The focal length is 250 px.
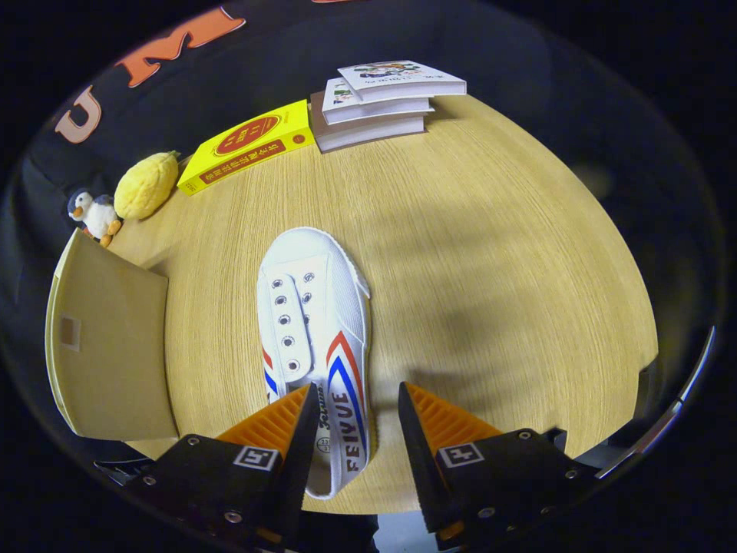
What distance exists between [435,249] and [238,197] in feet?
0.96

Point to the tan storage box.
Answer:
(106, 346)

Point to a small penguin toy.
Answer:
[94,215]

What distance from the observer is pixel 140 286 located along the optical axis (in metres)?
0.22

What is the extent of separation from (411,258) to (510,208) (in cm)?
12.7

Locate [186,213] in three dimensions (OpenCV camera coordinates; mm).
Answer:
(-314, -131, 342)

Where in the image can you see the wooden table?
(486, 253)

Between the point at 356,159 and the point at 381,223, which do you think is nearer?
the point at 381,223

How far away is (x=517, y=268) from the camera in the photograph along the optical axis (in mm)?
192

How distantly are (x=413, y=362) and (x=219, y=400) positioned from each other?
0.631ft

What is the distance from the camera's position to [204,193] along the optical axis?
0.35 meters

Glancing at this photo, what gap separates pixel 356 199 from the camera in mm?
270

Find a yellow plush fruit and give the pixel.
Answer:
(145, 186)

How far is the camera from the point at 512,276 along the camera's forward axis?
0.622 feet

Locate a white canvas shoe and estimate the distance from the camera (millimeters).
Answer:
(315, 308), 172 millimeters

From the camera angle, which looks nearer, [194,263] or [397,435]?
[397,435]

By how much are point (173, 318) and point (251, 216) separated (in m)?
0.19

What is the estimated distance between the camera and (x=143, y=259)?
1.064 ft

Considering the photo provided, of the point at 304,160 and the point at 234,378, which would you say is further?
the point at 304,160

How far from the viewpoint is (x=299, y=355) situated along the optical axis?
15.5cm

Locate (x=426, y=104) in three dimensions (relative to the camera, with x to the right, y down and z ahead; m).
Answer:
(0.087, -0.284, 0.274)

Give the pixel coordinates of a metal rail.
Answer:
(682, 399)

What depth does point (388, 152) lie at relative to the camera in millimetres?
303
